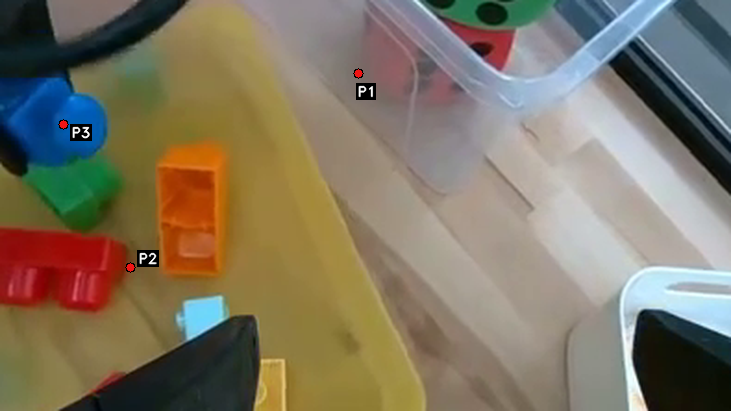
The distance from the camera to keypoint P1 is 417 millimeters.
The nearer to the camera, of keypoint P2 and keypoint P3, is keypoint P3.
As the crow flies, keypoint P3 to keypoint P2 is 115 millimeters.
